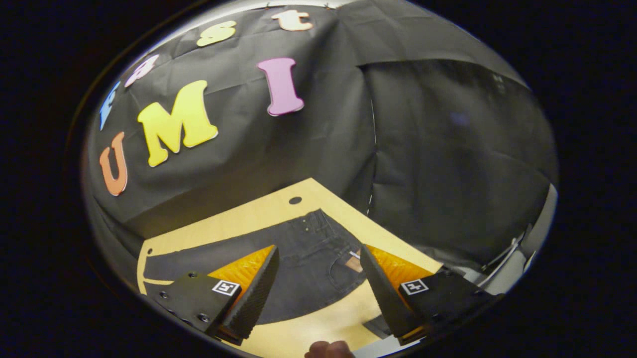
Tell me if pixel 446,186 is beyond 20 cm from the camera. yes
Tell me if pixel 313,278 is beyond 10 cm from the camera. yes
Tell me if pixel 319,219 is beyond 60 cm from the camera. no
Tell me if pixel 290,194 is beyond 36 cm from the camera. yes
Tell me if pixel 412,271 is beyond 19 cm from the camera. no
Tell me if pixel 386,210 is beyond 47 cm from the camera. yes
